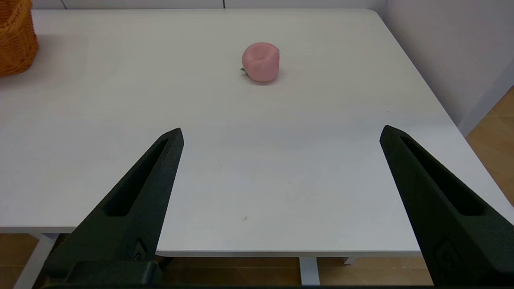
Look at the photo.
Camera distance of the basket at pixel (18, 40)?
44.2 centimetres

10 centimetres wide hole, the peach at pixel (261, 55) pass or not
Yes

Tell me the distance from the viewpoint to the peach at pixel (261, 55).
41.6 centimetres

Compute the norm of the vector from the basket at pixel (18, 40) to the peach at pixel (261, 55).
41.7 centimetres

